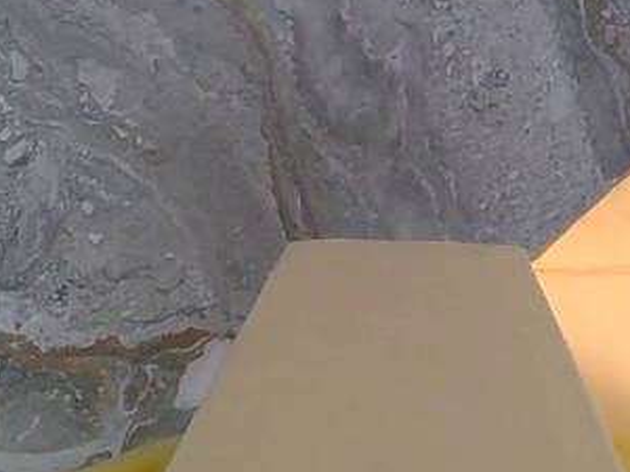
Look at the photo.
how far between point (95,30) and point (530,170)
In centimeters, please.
I get 13.4 cm.
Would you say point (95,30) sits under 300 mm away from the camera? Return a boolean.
True
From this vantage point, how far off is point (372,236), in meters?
Looks like 0.218 m.
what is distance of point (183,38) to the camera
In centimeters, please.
Its depth is about 17.7 cm.
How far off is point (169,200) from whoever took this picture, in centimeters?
Roughly 18.6 cm from the viewpoint.
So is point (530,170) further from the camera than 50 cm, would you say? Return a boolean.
False
